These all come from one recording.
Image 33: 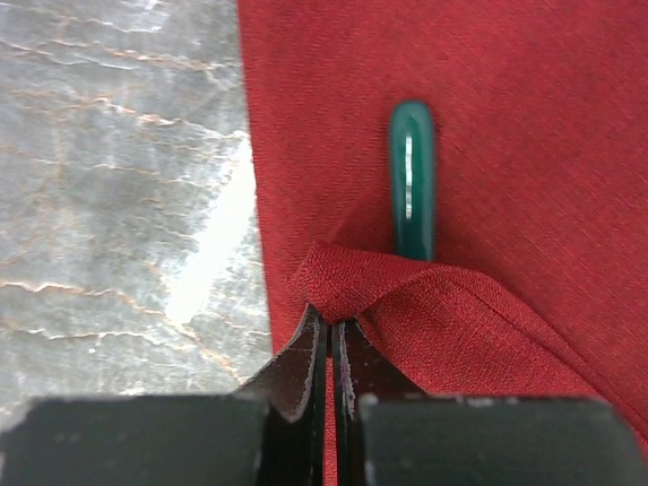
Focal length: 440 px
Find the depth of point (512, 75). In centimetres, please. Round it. 15 cm
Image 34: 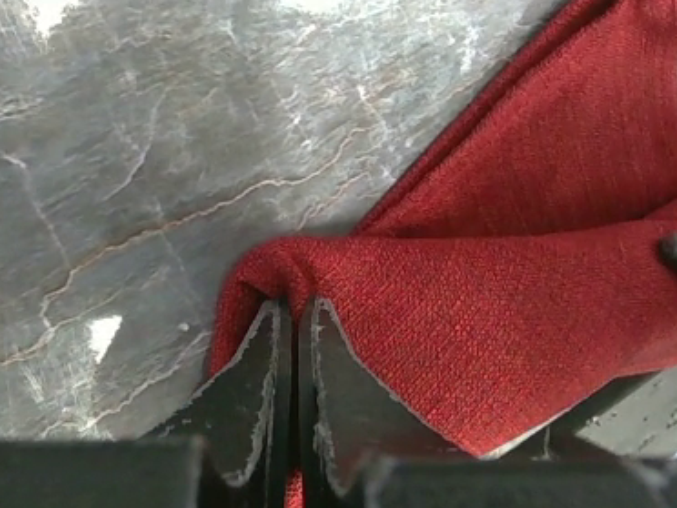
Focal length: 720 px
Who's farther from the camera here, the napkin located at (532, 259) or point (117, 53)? the napkin located at (532, 259)
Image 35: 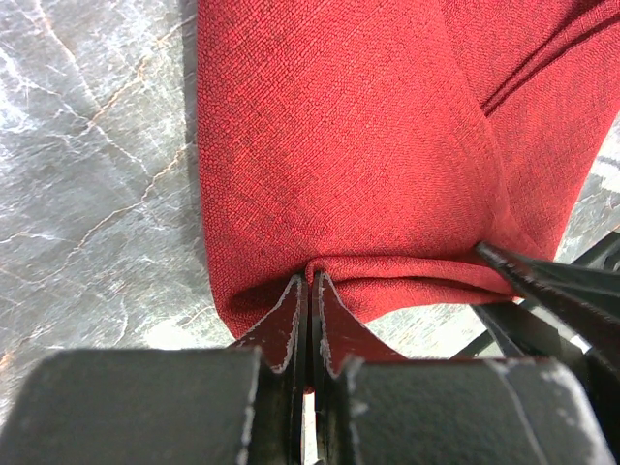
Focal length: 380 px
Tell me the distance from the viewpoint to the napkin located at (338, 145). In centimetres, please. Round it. 14 cm
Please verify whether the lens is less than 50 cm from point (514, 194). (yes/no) yes
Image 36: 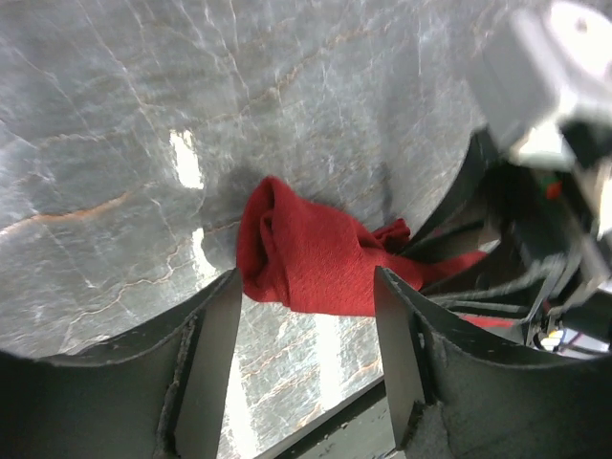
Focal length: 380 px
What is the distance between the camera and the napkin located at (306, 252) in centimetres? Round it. 17 cm
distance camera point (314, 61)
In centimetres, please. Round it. 19 cm
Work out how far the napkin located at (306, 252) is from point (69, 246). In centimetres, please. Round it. 10 cm
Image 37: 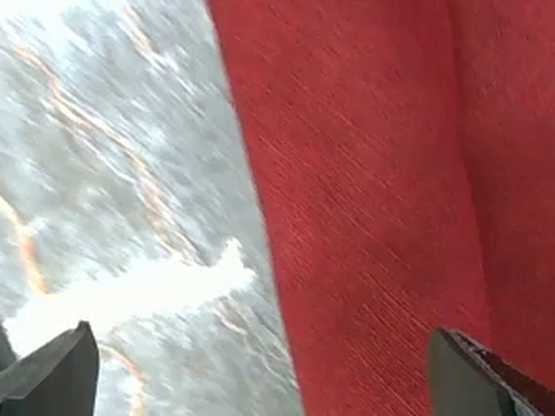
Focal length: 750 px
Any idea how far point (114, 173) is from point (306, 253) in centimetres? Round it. 6 cm
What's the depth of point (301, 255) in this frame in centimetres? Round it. 21 cm
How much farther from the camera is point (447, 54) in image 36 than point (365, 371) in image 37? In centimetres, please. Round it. 4 cm
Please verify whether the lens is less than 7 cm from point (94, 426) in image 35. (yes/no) yes
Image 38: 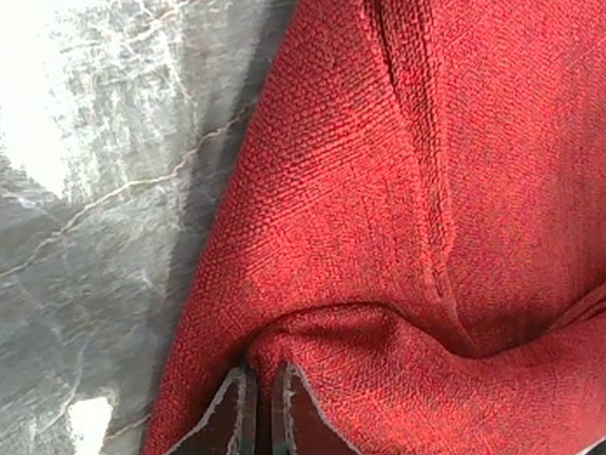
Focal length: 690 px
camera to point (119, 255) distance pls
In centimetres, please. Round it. 12 cm
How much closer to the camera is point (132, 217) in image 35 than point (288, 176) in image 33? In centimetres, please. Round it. 4 cm
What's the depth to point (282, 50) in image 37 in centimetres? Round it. 20 cm
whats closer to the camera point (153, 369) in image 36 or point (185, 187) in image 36 point (153, 369) in image 36
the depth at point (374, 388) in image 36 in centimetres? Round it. 30 cm
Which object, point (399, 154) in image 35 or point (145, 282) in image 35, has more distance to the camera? point (399, 154) in image 35
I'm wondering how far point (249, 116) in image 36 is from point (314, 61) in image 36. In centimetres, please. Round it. 5 cm
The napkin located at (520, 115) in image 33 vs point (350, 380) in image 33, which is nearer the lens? point (350, 380) in image 33
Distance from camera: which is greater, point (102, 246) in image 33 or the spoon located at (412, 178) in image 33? point (102, 246) in image 33
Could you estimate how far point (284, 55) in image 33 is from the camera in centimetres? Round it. 15 cm
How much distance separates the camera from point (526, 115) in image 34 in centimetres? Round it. 18 cm
